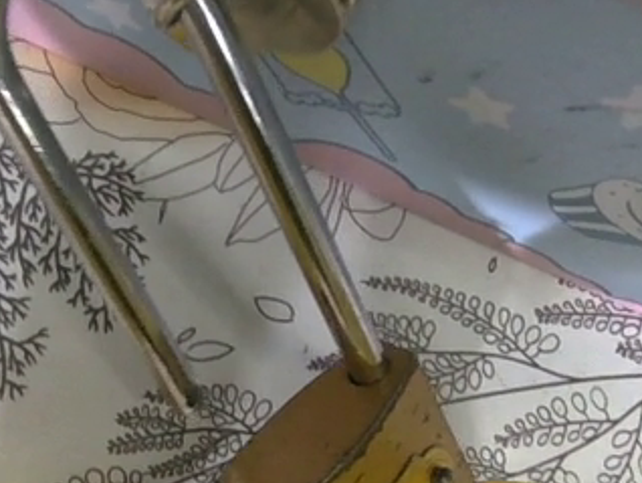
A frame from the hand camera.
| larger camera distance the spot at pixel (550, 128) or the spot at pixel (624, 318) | the spot at pixel (624, 318) |
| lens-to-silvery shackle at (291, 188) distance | 74mm |
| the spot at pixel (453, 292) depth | 110mm |
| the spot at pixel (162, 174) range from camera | 104mm |
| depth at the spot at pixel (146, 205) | 102mm |
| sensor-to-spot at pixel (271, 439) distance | 84mm |
